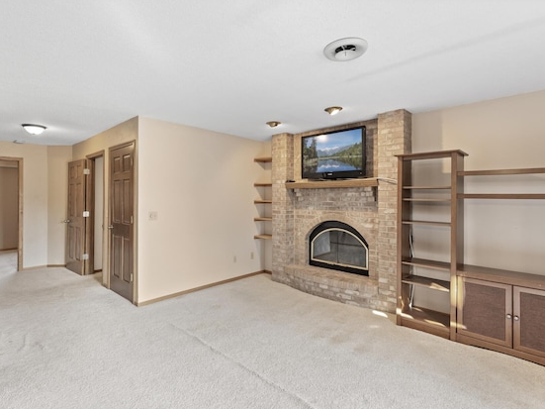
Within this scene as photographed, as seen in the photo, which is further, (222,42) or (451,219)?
(451,219)

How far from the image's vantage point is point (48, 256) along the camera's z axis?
5658 mm

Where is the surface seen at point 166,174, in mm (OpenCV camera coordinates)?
(-1427, -400, 4001)

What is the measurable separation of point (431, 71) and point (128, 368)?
343cm

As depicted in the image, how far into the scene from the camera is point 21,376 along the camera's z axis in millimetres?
2219

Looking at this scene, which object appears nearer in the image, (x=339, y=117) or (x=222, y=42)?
(x=222, y=42)

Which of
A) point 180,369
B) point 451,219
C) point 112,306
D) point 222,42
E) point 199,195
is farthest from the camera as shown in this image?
point 199,195

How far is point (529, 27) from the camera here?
1877 millimetres

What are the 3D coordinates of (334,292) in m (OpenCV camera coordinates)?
(0.83, 1.18, 4.06)

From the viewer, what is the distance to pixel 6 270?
5324mm

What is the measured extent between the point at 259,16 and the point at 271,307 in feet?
10.2

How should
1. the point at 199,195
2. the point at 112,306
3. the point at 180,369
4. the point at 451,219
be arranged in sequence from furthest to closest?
the point at 199,195, the point at 112,306, the point at 451,219, the point at 180,369

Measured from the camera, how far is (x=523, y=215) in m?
2.98

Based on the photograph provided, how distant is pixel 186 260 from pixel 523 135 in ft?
13.6

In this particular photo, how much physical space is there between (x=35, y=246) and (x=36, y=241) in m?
0.09

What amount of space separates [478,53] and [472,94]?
0.93m

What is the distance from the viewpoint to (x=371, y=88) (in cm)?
286

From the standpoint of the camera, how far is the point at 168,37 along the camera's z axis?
6.21ft

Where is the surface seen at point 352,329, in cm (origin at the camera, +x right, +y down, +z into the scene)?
(84, 130, 316)

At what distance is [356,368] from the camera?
2413 mm

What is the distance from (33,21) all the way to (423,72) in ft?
9.03

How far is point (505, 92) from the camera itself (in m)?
2.96

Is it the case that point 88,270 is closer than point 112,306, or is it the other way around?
point 112,306
